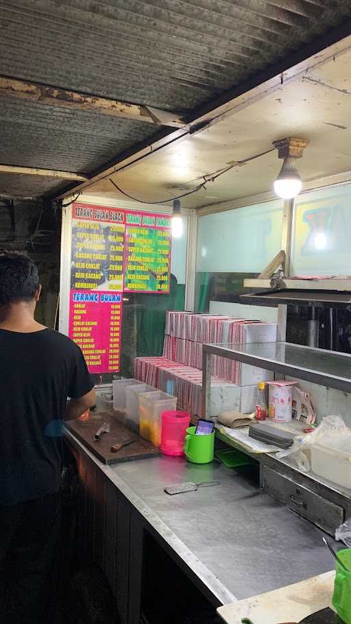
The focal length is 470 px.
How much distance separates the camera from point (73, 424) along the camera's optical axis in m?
2.84

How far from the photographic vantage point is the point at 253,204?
10.1 ft

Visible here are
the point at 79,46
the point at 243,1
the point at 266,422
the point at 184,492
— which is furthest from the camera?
the point at 266,422

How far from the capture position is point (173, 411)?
2.57m

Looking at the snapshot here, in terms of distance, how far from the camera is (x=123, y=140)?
2156 mm

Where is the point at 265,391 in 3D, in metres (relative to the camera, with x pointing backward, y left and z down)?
(-2.61, -0.50, 0.44)

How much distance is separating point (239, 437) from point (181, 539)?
0.68m

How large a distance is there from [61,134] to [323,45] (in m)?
1.27

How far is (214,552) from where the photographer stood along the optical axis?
1579 mm

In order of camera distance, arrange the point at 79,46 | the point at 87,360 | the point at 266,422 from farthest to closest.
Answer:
the point at 87,360
the point at 266,422
the point at 79,46

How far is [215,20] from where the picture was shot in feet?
3.81

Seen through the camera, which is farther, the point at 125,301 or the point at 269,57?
the point at 125,301

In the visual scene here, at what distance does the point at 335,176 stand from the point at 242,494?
1.64 m

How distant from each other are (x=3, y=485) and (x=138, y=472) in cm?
61

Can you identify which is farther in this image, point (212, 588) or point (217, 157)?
point (217, 157)

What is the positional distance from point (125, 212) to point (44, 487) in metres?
2.11

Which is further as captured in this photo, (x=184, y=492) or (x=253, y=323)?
(x=253, y=323)

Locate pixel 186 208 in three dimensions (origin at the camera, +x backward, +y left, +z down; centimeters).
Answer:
(-369, -8, -81)

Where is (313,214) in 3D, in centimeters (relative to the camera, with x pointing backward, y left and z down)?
(-259, -76, -54)

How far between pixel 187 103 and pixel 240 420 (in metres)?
1.50

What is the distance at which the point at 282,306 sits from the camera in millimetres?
2746

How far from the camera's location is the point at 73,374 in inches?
81.6

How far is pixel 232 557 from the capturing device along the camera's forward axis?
61.2 inches
